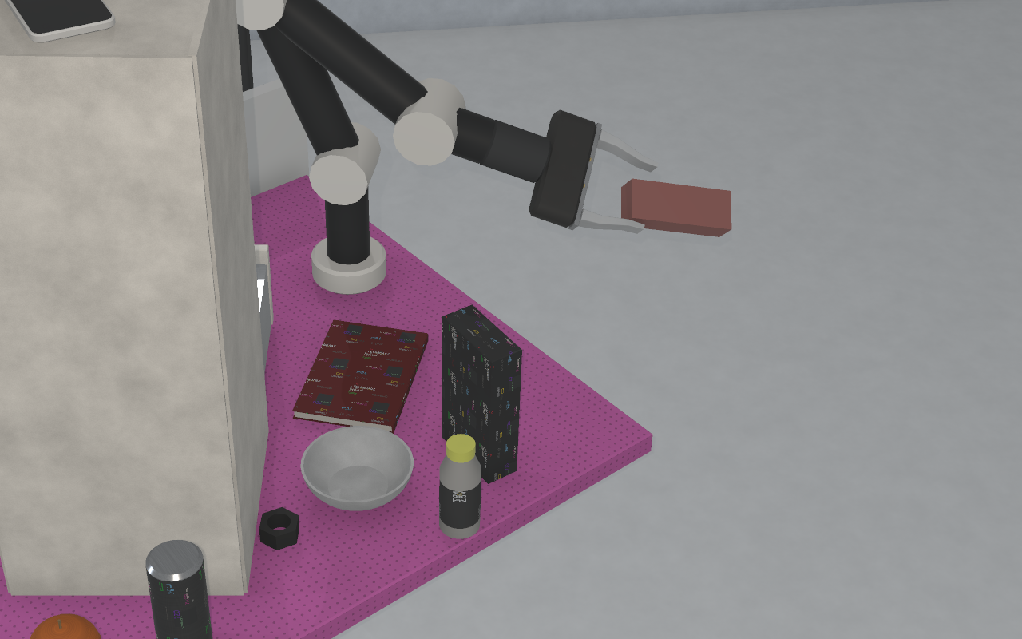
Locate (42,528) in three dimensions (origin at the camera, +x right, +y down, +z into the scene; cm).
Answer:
(-45.8, 20.4, 164.8)

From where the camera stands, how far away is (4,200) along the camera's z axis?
1412 mm

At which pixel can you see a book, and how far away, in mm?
[361, 376], 1974 mm

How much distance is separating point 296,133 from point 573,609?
109.7cm

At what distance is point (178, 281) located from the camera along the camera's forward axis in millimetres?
1468

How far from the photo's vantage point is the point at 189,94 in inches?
53.32

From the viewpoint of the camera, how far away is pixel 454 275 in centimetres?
374.6

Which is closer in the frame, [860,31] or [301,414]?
[301,414]

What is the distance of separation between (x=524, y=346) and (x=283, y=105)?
499 mm

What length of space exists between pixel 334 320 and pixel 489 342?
34.5 cm

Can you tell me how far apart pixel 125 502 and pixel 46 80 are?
18.32 inches

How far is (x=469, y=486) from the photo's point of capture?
1.742m

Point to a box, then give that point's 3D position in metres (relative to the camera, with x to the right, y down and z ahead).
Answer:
(481, 389), at (-0.031, 0.074, 1.786)

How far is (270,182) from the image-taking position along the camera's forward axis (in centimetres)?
231.0

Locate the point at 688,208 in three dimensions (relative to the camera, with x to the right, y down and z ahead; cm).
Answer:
(21.2, -13.3, 201.1)

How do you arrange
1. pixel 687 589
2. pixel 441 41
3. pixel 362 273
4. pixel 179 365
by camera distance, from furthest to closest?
pixel 441 41 → pixel 687 589 → pixel 362 273 → pixel 179 365

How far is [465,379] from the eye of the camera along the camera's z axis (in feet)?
5.937

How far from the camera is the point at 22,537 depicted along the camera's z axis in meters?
1.655

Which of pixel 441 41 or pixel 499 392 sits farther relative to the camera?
pixel 441 41
